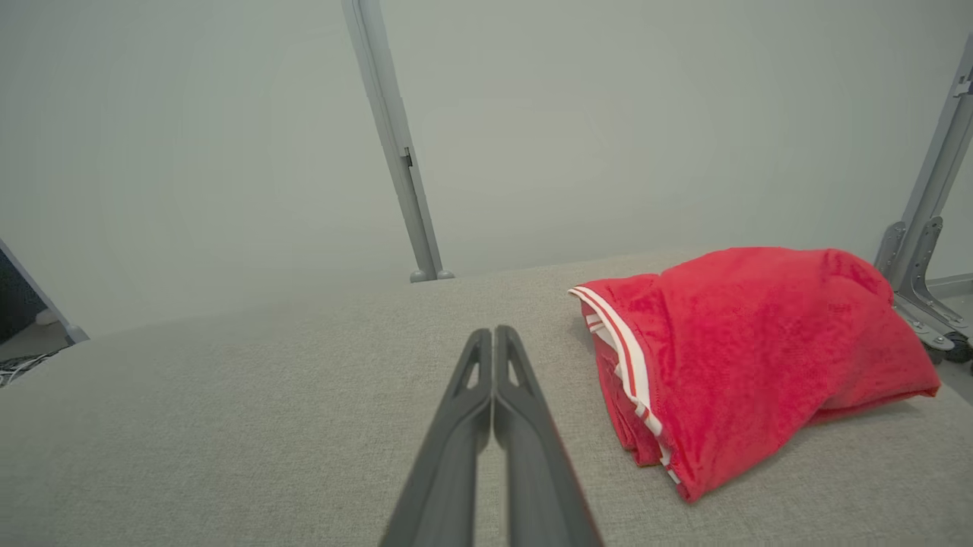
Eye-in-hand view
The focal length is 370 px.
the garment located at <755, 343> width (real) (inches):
8.5
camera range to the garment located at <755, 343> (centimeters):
24.5
